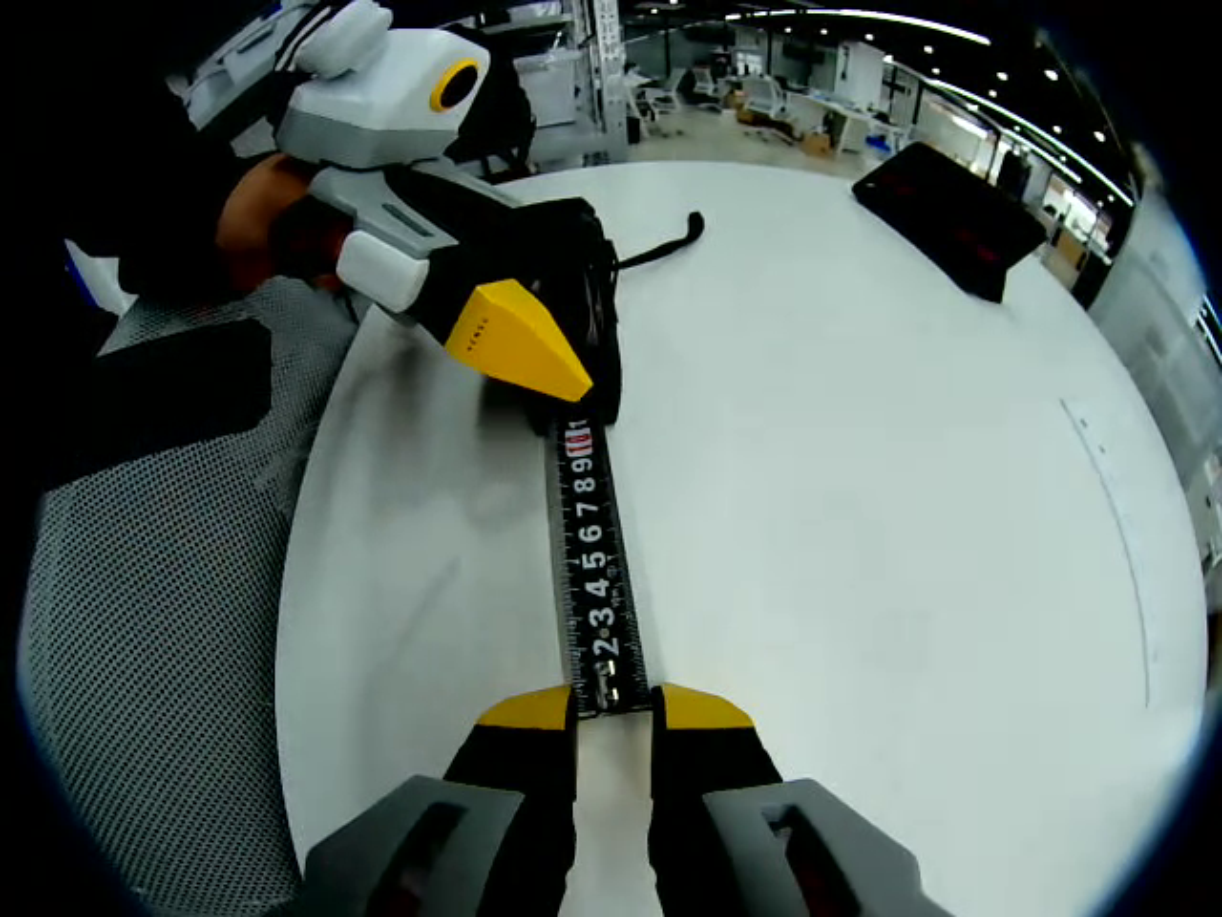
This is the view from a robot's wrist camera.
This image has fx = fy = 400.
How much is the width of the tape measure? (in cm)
2.3
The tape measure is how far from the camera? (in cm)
11.4
